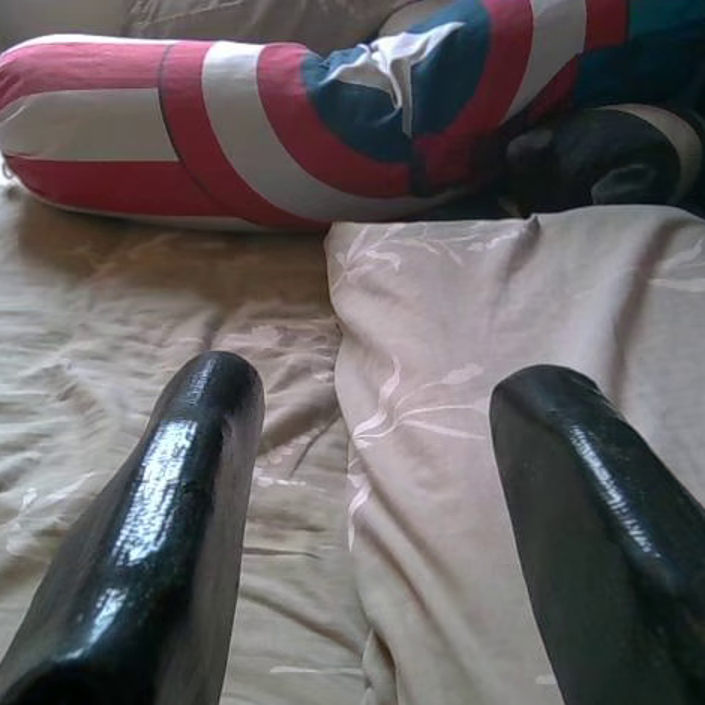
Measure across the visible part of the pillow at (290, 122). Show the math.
Real size ≈ 78.7 cm
Endpoints: (1, 148), (679, 88)
Size in the image = √((679 − 1)² + (148 − 88)²) = 681 px
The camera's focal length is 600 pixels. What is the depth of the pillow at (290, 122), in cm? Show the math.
Depth = focal length × real size / size in the image = 600 × 78.7 / 681 = 69.3 cm
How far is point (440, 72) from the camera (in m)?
0.637
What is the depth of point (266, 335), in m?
0.601
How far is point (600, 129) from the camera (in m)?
0.615
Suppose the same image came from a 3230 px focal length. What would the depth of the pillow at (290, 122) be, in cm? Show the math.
Depth = focal length × real size / size in the image = 3230 × 78.7 / 681 = 373.3 cm
